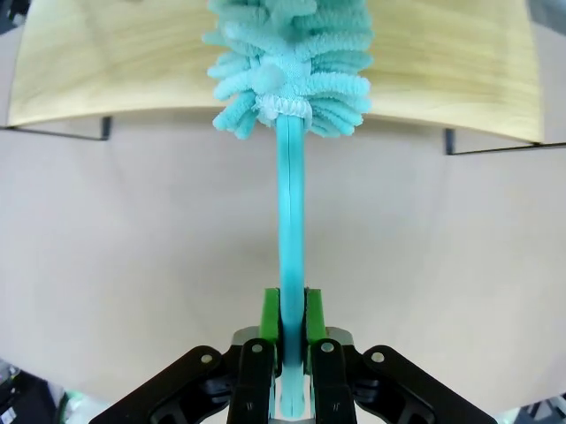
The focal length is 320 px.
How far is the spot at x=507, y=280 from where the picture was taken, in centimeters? about 34.0 centimeters
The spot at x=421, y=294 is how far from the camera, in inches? about 13.6 inches
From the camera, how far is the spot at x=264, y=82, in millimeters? about 118 millimeters
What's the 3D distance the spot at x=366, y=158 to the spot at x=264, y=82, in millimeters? about 230 millimeters
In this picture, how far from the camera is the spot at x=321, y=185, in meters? about 0.334 meters
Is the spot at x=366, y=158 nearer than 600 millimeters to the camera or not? yes
